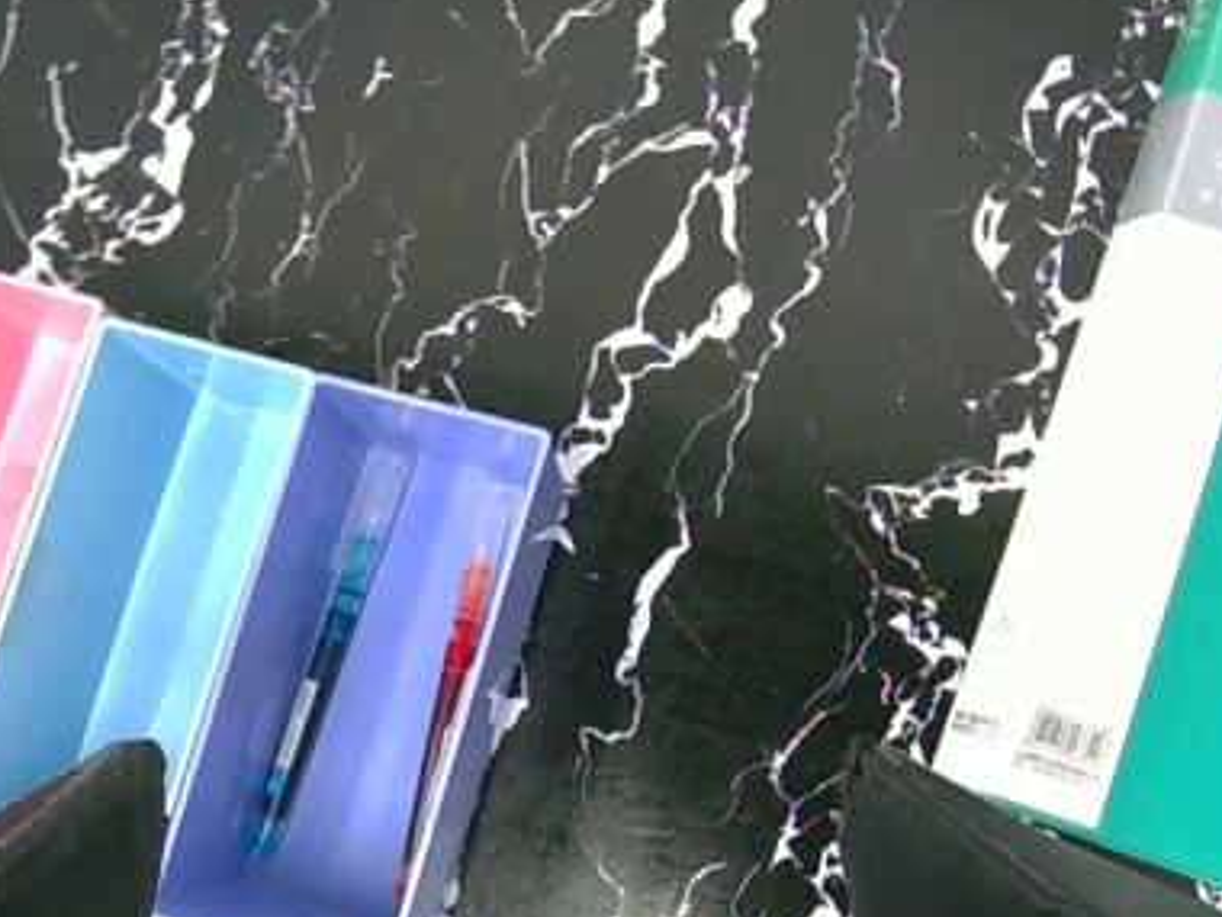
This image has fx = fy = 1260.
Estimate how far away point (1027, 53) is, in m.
0.420
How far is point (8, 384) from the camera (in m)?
0.463
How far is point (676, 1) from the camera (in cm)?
44.7
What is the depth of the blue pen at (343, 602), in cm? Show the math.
Physical size: about 14.3 cm
Endpoints: (261, 858), (390, 456)
Size in the image = sqrt((390 - 261)^2 + (858 - 456)^2) = 422 px
Depth = focal length * physical size / size in the image = 1260 * 14.3 / 422 = 42.7 cm
